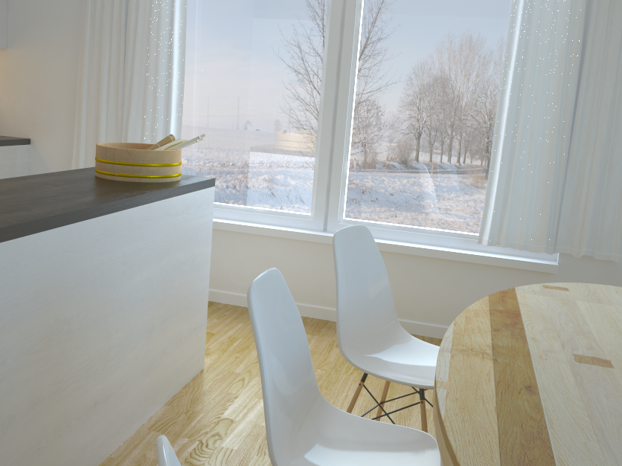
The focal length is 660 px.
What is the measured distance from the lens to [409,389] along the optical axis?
3.26 metres

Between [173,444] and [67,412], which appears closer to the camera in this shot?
[67,412]

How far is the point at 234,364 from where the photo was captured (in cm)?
336

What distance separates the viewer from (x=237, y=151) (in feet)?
13.9

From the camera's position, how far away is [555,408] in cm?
144

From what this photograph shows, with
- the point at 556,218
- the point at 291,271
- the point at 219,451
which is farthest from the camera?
the point at 291,271

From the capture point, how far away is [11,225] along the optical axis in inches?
67.9

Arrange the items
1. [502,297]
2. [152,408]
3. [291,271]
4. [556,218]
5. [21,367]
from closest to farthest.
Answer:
[21,367]
[502,297]
[152,408]
[556,218]
[291,271]

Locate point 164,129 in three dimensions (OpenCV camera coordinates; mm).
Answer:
(-945, -665, 4175)

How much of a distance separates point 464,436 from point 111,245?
1414mm

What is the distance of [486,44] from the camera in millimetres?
3764

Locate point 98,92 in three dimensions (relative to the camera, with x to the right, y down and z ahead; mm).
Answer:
(-1386, -917, 4207)

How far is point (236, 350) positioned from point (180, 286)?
0.80m

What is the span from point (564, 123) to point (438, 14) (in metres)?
0.95

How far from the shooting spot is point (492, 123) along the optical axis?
12.6 ft

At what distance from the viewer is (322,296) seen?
4157 millimetres

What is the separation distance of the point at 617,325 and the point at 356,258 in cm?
87

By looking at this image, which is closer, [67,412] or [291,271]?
[67,412]

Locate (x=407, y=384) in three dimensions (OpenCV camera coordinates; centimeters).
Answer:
(31, 48, 214)

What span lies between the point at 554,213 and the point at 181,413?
2219 mm

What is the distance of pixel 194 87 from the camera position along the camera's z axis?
13.9 feet

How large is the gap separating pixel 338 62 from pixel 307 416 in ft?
8.74

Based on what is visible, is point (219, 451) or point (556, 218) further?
point (556, 218)
